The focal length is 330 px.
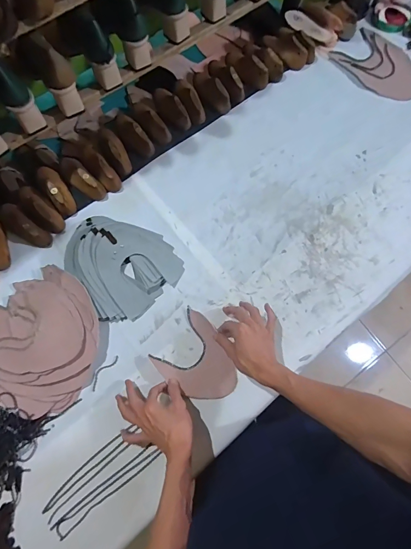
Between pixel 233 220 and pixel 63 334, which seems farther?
pixel 233 220

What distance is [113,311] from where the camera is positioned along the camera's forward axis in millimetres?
663

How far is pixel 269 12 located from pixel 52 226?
963 mm

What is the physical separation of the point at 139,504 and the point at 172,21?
97.9cm

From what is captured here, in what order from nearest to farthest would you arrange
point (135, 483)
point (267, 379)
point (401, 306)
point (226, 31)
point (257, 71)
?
point (267, 379) < point (135, 483) < point (257, 71) < point (226, 31) < point (401, 306)

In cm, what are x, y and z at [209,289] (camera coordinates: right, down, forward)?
(0.8, 3.3, 70.6)

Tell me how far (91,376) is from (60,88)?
22.15 inches

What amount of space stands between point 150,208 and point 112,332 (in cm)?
29.2

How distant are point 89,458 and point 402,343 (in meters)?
1.362

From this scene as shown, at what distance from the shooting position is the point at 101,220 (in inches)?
27.79

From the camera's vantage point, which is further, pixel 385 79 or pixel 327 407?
pixel 385 79

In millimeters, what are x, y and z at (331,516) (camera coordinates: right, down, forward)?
(108, 207, 279)

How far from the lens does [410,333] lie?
144.9 centimetres

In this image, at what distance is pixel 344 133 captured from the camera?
825 millimetres

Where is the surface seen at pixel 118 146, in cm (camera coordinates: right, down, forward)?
(-20.0, -29.4, 75.1)

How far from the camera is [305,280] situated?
0.719 metres

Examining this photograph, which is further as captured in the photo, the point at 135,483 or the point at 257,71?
the point at 257,71

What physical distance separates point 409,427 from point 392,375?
4.232ft

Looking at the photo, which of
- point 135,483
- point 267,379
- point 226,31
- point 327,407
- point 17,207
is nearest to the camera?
point 327,407

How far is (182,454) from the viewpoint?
49.3 cm

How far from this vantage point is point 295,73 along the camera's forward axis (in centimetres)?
86.9

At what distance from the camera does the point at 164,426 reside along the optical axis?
528mm

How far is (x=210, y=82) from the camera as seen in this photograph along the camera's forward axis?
2.711ft
